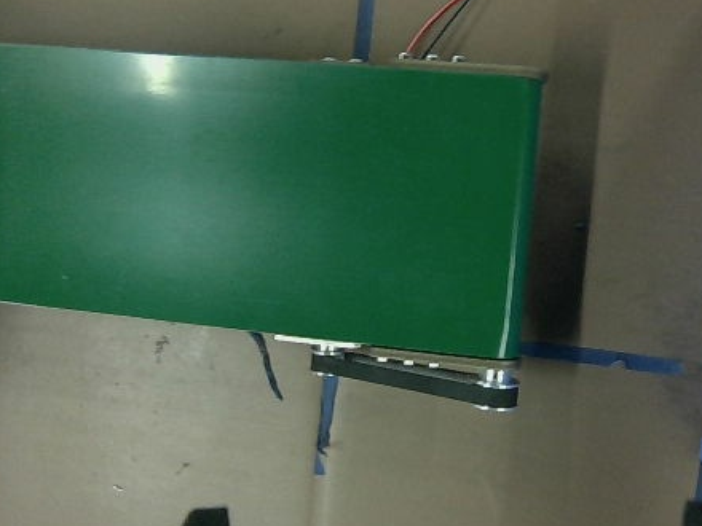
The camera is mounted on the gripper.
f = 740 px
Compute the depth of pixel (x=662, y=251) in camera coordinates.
43.9 cm
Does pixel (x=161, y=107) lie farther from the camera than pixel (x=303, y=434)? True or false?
false
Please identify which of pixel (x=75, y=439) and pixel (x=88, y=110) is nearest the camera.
pixel (x=88, y=110)
